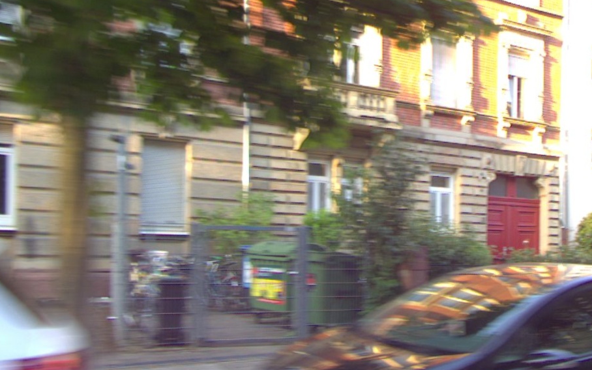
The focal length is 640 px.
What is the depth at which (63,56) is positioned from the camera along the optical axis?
180 inches

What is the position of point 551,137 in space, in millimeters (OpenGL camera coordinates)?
(8483, 1513, -20892)

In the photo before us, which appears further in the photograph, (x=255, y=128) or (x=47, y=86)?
(x=255, y=128)

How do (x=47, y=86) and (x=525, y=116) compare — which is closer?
(x=47, y=86)

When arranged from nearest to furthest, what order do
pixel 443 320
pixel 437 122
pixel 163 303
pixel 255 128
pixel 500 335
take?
pixel 500 335 < pixel 443 320 < pixel 163 303 < pixel 255 128 < pixel 437 122

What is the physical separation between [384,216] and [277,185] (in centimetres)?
670

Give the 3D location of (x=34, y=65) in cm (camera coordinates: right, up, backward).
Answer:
(-156, 68, -408)

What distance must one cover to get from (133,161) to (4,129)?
2596 mm

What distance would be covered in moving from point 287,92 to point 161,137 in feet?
32.7

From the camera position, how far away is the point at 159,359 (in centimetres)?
790

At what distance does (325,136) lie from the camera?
6.72m

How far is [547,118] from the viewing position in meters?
20.8

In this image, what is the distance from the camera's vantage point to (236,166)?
52.0ft

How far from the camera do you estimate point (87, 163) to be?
4.90 meters

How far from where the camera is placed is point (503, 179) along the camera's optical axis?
2015cm

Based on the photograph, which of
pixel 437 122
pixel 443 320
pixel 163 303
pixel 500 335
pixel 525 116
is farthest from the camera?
pixel 525 116

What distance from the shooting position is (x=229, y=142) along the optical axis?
15.8 m

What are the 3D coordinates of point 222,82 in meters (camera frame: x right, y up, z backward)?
(-0.65, 0.88, -5.97)

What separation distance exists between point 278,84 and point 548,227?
1722 centimetres

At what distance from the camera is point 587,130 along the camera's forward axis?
71.7 feet

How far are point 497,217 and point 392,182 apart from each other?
38.0 feet

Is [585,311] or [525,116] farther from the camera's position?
[525,116]

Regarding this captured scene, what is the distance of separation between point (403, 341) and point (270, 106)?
10.4 ft
